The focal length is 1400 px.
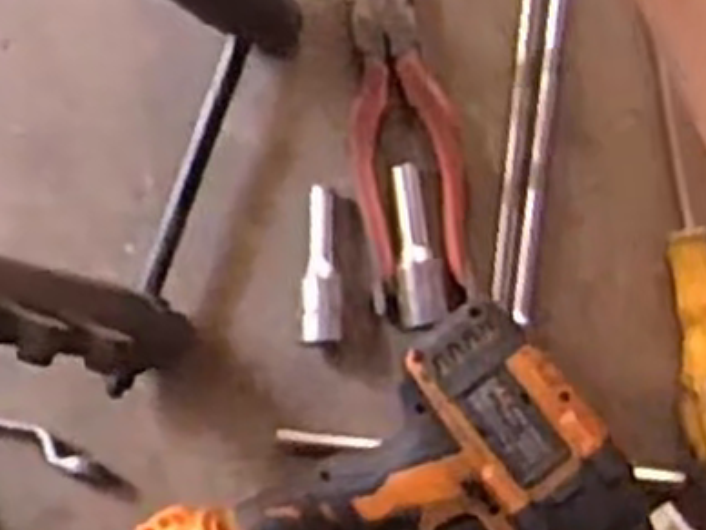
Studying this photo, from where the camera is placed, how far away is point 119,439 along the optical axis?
69.6 centimetres

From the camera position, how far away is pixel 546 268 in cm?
69.2

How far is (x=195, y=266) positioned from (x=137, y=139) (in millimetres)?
71

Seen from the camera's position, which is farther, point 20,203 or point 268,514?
point 20,203

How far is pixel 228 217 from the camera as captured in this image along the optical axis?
2.295 feet

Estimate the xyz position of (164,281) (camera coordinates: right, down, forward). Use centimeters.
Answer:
(-8.9, 0.8, 68.6)

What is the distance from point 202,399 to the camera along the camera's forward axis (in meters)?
0.693

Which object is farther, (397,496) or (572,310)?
(572,310)

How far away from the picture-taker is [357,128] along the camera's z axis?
0.690 metres

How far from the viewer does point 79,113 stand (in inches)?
28.34

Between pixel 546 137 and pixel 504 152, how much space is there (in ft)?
0.071

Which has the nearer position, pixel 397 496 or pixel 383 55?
pixel 397 496

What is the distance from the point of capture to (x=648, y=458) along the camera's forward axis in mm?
676

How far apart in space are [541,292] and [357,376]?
10.3 cm

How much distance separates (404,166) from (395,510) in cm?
16.8

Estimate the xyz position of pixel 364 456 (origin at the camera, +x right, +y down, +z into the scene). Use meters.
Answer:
(0.006, 0.086, 0.629)

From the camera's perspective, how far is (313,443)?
0.671m

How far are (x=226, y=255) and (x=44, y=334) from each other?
18.6cm

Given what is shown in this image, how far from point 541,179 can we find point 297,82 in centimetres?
12.9

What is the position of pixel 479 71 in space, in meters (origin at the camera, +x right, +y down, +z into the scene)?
(0.062, -0.094, 0.685)

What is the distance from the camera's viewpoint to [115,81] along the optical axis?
717mm
